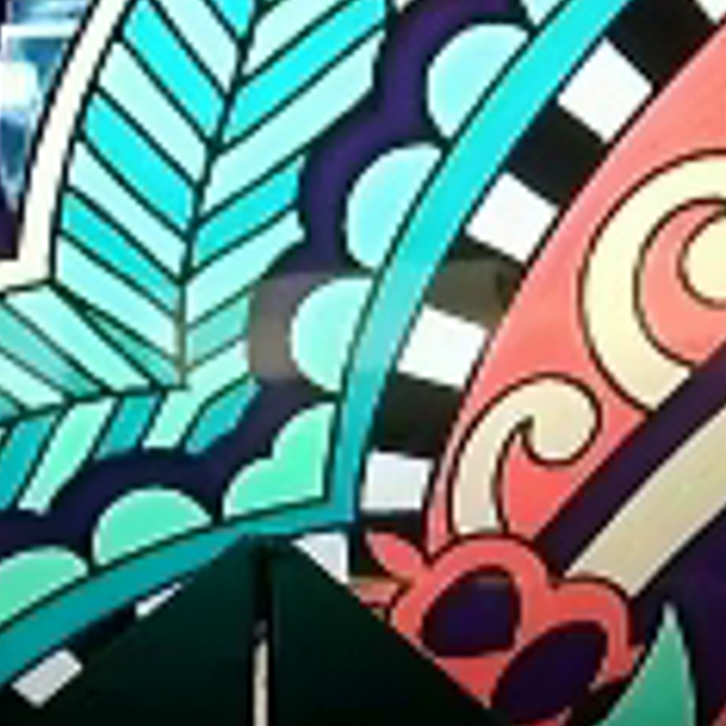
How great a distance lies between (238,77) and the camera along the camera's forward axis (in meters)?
0.291

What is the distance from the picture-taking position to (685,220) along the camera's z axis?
0.322m

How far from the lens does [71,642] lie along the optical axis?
0.336 meters

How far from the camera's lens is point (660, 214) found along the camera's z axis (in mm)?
320

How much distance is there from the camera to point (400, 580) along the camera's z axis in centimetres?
34.6

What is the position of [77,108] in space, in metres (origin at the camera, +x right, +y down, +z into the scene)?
(-0.056, -0.050, 0.287)

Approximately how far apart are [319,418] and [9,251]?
0.251 feet

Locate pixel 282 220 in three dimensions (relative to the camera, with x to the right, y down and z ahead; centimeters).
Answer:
(-1.6, -2.9, 30.5)

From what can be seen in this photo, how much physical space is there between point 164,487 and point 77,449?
0.021 metres

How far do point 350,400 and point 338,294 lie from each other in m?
0.025

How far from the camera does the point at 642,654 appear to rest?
0.367 m

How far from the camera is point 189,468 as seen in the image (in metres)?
0.324

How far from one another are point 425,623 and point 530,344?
7.3 centimetres

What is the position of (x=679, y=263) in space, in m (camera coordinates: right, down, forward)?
(0.067, -0.021, 0.326)

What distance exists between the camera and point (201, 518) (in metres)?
0.330

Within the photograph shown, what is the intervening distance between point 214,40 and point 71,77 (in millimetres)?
29

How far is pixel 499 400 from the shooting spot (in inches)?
13.04
